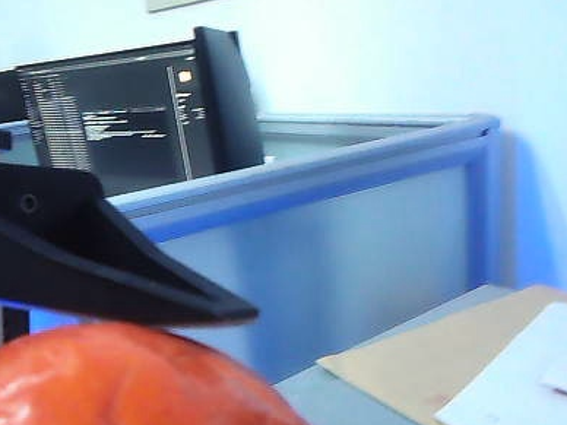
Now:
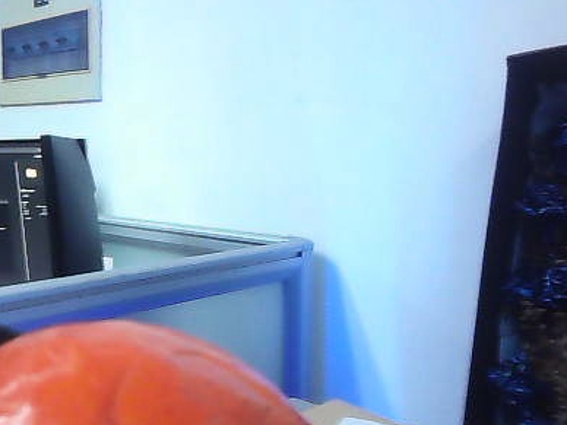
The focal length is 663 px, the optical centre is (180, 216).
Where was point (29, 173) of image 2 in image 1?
[183, 76]
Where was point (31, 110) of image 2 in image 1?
[180, 12]
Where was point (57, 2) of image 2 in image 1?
out of view
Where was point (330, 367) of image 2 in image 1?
[523, 254]
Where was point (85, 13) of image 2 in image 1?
out of view
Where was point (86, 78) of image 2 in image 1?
out of view
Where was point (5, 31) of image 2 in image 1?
out of view
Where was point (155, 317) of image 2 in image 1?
[324, 209]
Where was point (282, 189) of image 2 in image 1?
[460, 61]
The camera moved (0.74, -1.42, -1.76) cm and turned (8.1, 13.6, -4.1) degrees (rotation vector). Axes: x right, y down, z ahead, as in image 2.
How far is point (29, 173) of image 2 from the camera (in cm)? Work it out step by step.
In image 1: (183, 76)
Lens distortion: small
With the camera's turn undone = (183, 76) rotated by (-8.1, -13.6, 4.1) degrees = (31, 165)
Parallax in y = 165 - 173 = -8 px, too small to triangulate
Depth by eye ≈ 111.6 cm
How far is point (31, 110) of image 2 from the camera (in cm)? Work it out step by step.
In image 1: (180, 12)
Lens distortion: small
With the camera's turn undone = (180, 12) rotated by (-8.1, -13.6, 4.1) degrees = (34, 102)
Parallax in y = 102 - 110 = -8 px, too small to triangulate
Depth by eye ≈ 144.4 cm
